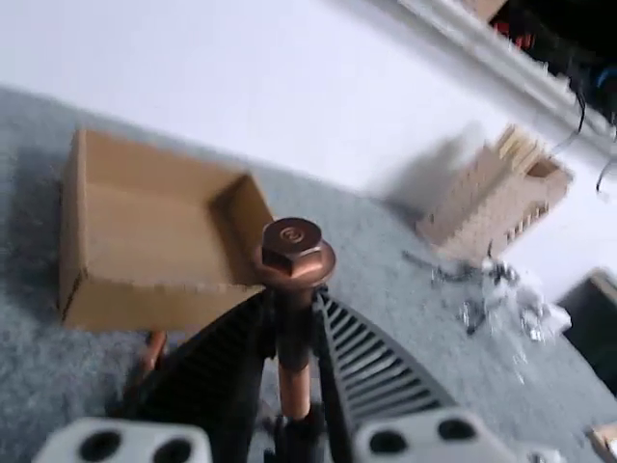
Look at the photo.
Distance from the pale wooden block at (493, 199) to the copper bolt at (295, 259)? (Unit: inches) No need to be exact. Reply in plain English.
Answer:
That's roughly 21 in.
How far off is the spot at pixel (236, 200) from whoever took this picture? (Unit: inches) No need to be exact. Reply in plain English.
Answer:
Somewhere near 16 in.
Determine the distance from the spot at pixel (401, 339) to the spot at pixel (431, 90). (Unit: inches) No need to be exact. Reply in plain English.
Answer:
~13 in
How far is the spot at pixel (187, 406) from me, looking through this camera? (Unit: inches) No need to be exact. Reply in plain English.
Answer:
Its depth is about 3 in.
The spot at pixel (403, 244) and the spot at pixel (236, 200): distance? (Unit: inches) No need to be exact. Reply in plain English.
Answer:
Just about 10 in.
